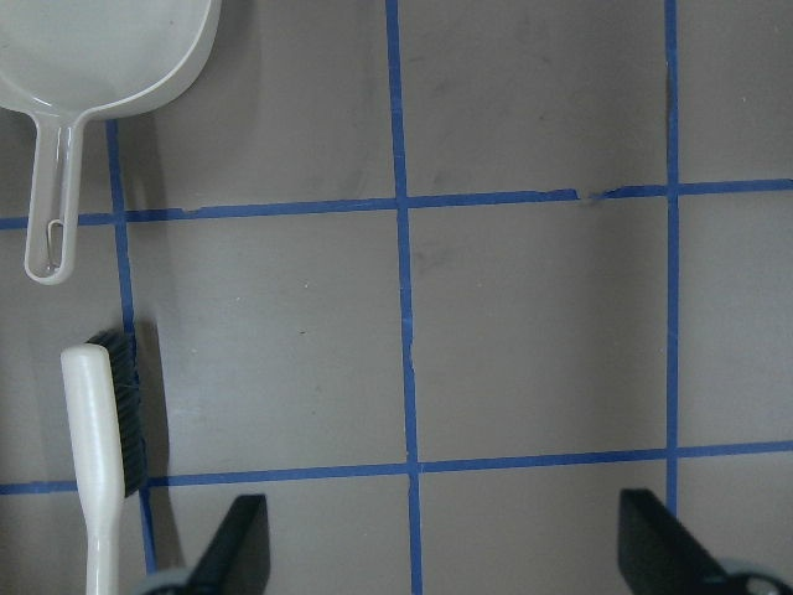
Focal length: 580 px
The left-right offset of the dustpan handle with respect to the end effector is 0.268 m left.
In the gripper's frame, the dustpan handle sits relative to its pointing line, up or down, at 0.070 m up.
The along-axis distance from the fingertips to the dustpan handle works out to 0.264 m.
